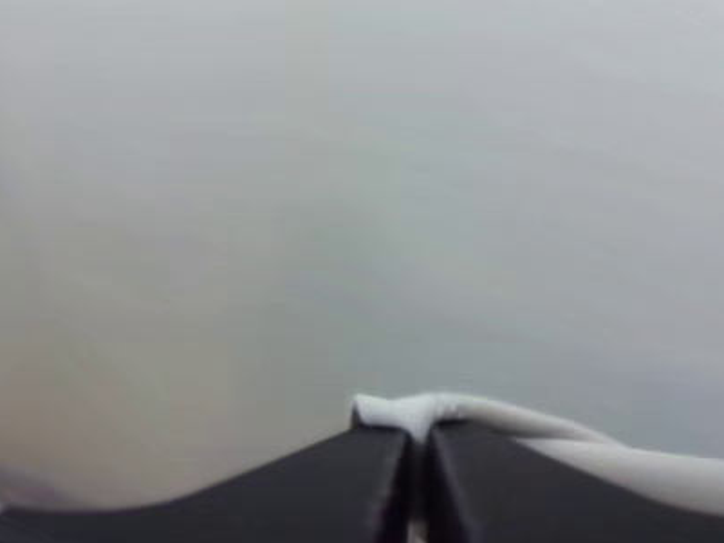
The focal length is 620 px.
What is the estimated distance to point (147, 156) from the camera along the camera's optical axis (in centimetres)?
49.1

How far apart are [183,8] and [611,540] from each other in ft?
1.546

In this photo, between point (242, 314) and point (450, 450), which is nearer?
point (450, 450)

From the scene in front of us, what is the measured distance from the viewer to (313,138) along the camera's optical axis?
0.455 metres

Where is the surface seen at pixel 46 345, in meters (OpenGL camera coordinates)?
(-0.345, -0.080, -0.613)

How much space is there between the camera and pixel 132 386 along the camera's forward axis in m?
0.605

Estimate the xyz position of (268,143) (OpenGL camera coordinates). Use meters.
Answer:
(-0.072, 0.097, -0.464)

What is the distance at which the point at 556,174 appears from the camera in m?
0.425

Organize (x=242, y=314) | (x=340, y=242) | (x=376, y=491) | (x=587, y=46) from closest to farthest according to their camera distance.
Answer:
(x=376, y=491)
(x=587, y=46)
(x=340, y=242)
(x=242, y=314)

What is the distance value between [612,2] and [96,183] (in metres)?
0.439

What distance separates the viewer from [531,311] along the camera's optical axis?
0.474m

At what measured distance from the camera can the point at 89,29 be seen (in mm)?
452

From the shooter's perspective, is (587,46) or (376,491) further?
(587,46)

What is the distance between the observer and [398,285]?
492mm

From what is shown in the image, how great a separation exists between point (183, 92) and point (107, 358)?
29.0cm

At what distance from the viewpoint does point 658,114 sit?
38.8cm

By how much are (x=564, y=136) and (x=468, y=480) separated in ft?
1.275

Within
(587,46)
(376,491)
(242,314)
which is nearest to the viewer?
(376,491)

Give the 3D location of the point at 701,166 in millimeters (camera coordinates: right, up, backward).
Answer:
(242, 75, -395)

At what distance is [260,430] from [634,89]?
0.447 m

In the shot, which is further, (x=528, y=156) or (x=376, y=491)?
(x=528, y=156)

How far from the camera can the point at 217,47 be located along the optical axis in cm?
43.9

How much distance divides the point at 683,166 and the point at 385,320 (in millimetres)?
263
